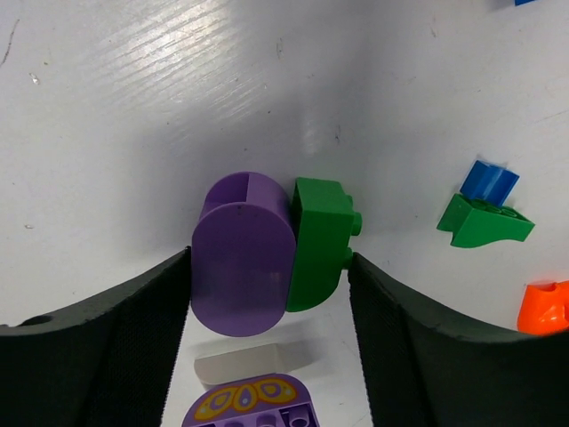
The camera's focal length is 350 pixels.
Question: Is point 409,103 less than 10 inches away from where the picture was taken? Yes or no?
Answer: Yes.

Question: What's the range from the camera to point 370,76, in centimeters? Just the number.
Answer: 13.2

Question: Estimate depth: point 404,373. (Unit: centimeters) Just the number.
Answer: 8.1

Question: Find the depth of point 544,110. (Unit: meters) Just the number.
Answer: 0.141

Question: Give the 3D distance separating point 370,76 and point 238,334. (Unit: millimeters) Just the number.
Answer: 113

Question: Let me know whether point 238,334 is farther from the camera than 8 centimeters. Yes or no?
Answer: Yes.

